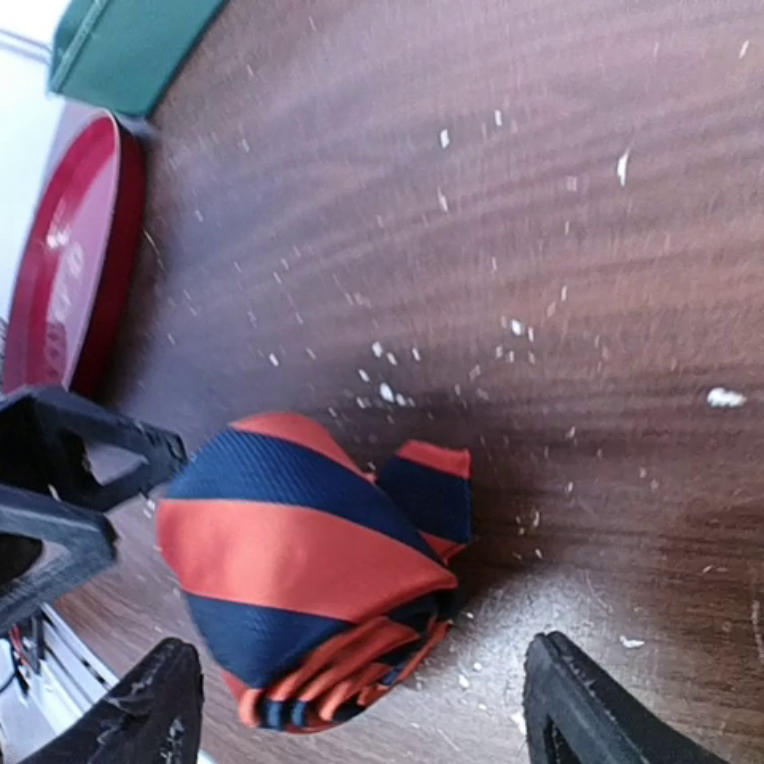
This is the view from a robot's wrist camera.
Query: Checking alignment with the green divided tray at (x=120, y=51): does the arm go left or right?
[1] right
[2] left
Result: 2
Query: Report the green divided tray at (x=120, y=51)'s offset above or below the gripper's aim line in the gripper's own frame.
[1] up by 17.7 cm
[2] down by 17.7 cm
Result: 1
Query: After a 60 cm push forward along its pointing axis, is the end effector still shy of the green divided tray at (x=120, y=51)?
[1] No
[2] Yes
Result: 1
